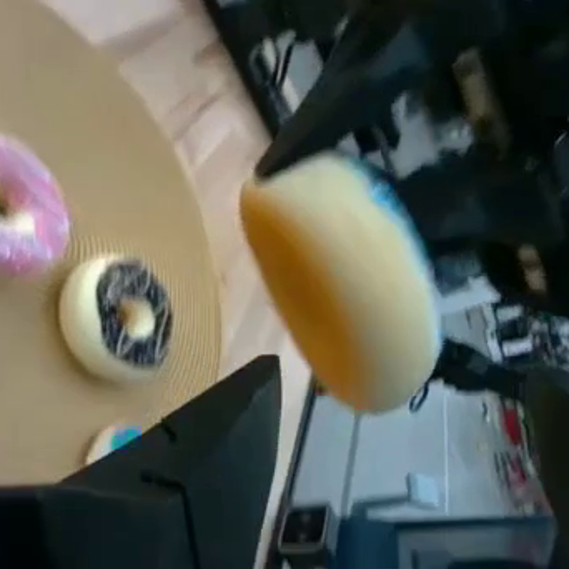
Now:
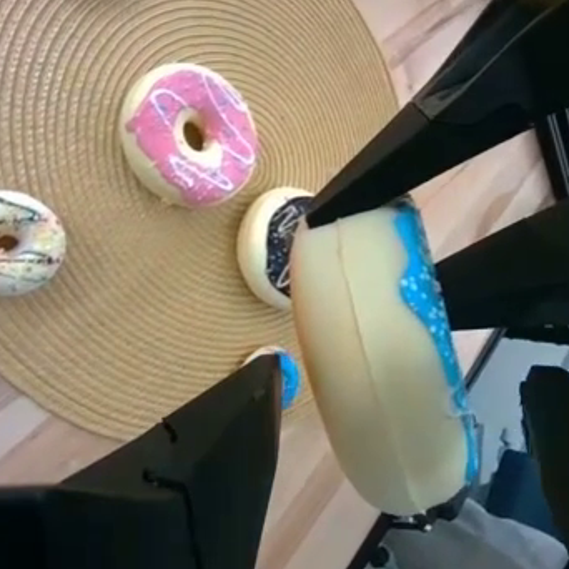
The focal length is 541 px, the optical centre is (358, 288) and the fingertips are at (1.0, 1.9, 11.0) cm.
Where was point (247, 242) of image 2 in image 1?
[73, 314]
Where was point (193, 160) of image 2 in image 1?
[4, 227]
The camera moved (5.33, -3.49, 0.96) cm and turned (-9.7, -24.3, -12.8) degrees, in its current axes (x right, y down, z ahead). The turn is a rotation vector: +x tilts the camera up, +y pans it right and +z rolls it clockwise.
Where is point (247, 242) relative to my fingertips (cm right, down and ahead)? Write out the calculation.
Match in image 1: (73, 314)
Lens distortion: small
Corrected for the turn = (73, 314) rotated by (9.7, 24.3, 12.8) degrees = (333, 190)
Shift in x = 333 - 247 = 86 px
Pixels from centre = 333 - 358 = -25 px
Depth = (focal length * move right - pixels from centre * move ahead) / shift = (541 * 5.33 - (-25) * 0.96) / 86 = (2883.53 - (-24)) / 86 = 2907.53 / 86 = 33.8 cm
Right of the camera = (x - centre x) * depth / focal length = (247 - 358) * 33.8 / 541 = -6.9 cm
Down from the camera = (y - centre y) * depth / focal length = (242 - 288) * 33.8 / 541 = -2.9 cm
Offset = (right, down, depth) - fingertips = (-6.9, -2.9, 33.8) - (1.0, 1.9, 11.0) = (-7.9, -4.8, 22.8) cm
Between the fingers? no
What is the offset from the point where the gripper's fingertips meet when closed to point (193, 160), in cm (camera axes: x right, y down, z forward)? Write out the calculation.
Match in image 1: (4, 227)
Lens distortion: small
Corrected for the turn = (4, 227) rotated by (9.7, 24.3, 12.8) degrees = (293, 102)
Shift in x = 293 - 193 = 100 px
Pixels from centre = 293 - 358 = -65 px
Depth = (focal length * move right - pixels from centre * move ahead) / shift = (541 * 5.33 - (-65) * 0.96) / 100 = (2883.53 - (-62.4)) / 100 = 2945.93 / 100 = 29.5 cm
Right of the camera = (x - centre x) * depth / focal length = (193 - 358) * 29.5 / 541 = -9.0 cm
Down from the camera = (y - centre y) * depth / focal length = (160 - 288) * 29.5 / 541 = -7.0 cm
Offset = (right, down, depth) - fingertips = (-9.0, -7.0, 29.5) - (1.0, 1.9, 11.0) = (-10.0, -8.9, 18.5) cm
Between the fingers? no
